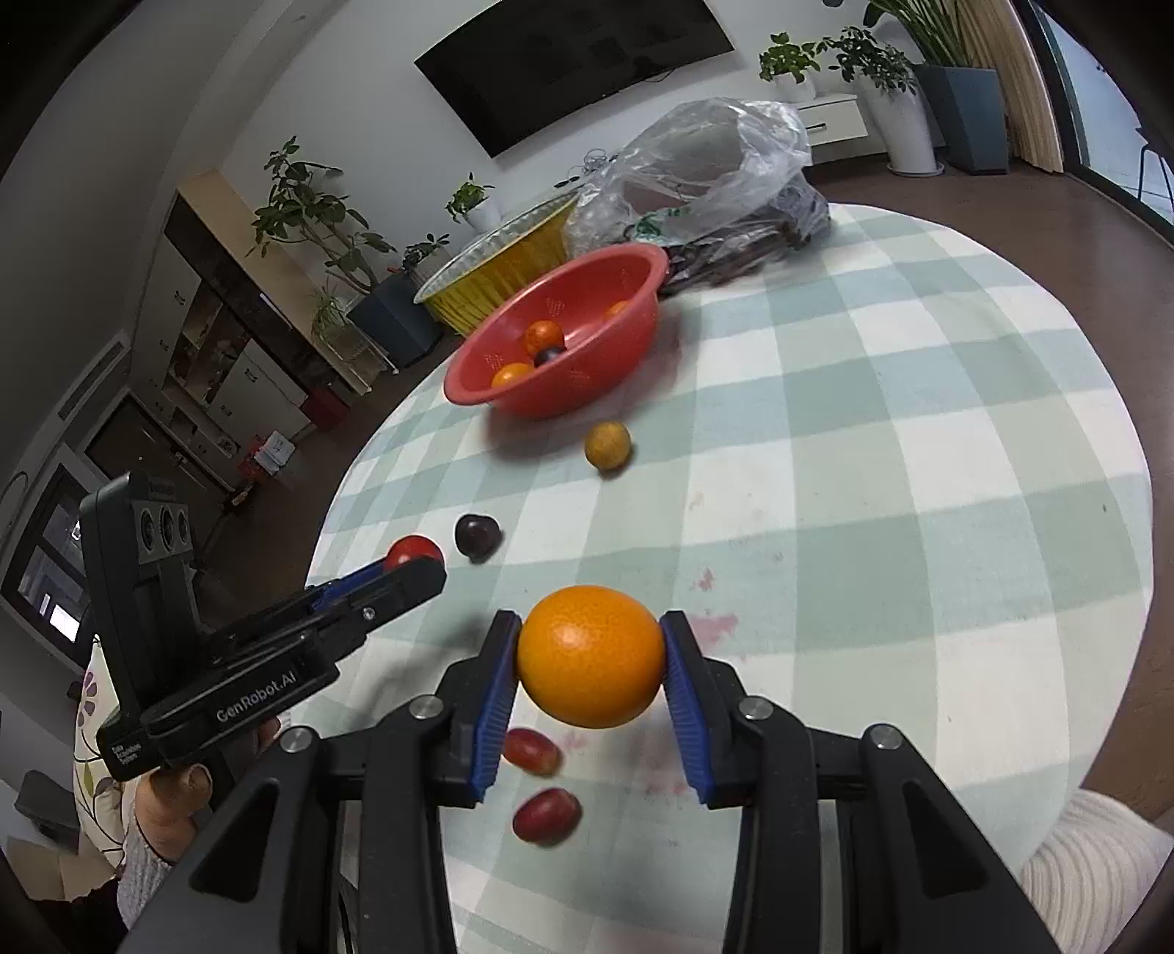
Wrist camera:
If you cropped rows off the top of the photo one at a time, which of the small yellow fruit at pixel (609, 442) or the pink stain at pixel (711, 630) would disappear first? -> the small yellow fruit
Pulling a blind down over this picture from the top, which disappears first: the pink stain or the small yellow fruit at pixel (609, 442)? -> the small yellow fruit
